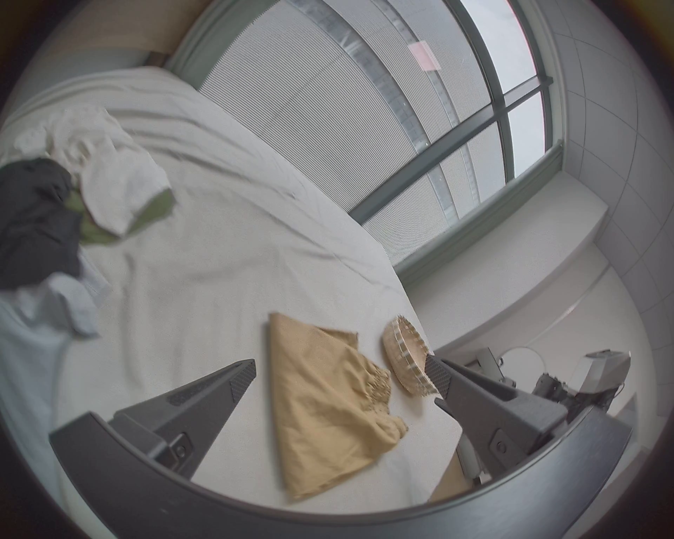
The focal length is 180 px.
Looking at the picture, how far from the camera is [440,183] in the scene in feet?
4.205

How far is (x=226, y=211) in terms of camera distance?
0.324 meters

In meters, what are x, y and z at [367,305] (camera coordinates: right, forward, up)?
(0.097, 0.586, -0.118)

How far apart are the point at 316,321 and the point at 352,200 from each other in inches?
47.83

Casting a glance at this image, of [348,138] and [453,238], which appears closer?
[348,138]

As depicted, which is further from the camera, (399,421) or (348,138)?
(348,138)

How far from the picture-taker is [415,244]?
1.706m

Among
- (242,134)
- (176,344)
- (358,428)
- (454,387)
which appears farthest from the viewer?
(242,134)

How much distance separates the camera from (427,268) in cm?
178.9

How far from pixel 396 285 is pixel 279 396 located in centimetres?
102.8

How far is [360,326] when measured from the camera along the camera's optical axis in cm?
47.9

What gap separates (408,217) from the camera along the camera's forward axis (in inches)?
57.71

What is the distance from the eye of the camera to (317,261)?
1.630 feet

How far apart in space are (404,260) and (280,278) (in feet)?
5.273

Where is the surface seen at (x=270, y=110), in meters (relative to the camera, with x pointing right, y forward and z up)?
(-0.381, 0.781, 0.902)

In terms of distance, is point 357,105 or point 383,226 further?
point 383,226

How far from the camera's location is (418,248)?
5.650ft

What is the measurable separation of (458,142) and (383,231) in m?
0.936

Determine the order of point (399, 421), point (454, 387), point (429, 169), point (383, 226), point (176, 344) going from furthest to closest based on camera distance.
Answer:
point (383, 226) → point (429, 169) → point (399, 421) → point (176, 344) → point (454, 387)

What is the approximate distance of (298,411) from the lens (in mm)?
178

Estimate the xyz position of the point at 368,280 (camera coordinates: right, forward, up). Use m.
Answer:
(0.127, 0.739, -0.045)

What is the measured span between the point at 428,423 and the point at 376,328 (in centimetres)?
35.7

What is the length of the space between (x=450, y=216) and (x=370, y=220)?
847 mm
